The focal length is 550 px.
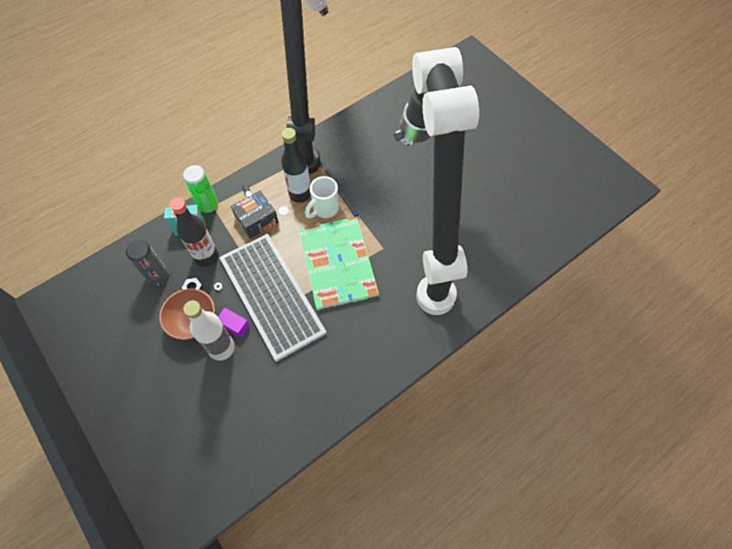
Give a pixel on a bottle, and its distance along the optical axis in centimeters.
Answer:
(194,234), 119.8 centimeters

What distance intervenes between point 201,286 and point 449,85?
736 millimetres

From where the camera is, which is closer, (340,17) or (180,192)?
(180,192)

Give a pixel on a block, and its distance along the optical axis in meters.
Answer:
(233, 322), 1.226 meters

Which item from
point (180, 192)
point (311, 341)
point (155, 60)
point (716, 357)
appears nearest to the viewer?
point (311, 341)

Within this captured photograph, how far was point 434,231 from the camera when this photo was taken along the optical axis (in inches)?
41.82

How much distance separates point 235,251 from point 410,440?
2.826ft

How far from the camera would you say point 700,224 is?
6.922 feet

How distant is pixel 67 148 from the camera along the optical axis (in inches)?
89.83

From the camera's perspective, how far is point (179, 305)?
4.136ft

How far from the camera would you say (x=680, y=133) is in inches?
90.97

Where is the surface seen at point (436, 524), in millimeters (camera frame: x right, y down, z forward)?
(214, 754, 1644)

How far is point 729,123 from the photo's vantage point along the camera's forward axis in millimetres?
2332

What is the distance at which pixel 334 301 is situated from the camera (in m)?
1.264

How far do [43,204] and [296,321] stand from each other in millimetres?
1494

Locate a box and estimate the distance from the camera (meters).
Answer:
[254, 214], 1.327 meters

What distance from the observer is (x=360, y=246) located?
4.360 feet

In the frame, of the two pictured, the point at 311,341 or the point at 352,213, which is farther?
the point at 352,213

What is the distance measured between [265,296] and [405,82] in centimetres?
77.4

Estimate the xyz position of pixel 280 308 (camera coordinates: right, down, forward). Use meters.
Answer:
(-0.198, 0.079, 1.260)
